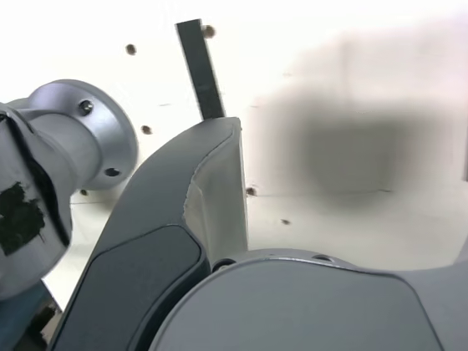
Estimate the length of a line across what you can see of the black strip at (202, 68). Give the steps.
Real span ≈ 1.7 cm
Endpoints: (189, 72), (211, 67)
Span in pixels = √((211 - 189)² + (72 - 67)²) = 23 px
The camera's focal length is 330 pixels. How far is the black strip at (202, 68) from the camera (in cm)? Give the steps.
Distance from the camera = focal length × real span / span in pixels = 330 × 1.7 / 23 = 24.4 cm
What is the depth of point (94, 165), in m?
0.267
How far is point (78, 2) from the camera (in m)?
0.239
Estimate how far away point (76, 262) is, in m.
0.389
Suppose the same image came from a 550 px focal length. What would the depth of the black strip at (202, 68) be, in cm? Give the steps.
Distance from the camera = focal length × real span / span in pixels = 550 × 1.7 / 23 = 40.7 cm
